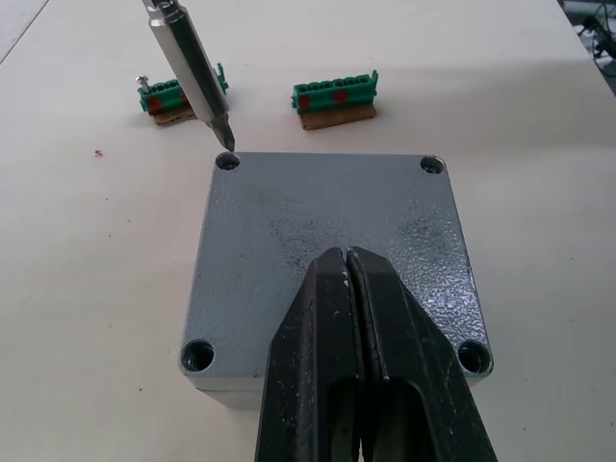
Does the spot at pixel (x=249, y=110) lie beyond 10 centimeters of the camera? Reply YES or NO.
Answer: YES.
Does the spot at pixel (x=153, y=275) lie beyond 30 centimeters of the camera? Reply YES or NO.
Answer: NO.
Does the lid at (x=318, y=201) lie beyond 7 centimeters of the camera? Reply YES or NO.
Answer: YES.
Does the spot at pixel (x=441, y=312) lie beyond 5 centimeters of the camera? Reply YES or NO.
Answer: YES.
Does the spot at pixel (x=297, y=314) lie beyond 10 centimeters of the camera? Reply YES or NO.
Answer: NO.
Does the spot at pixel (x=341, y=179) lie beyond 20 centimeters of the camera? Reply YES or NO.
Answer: NO.
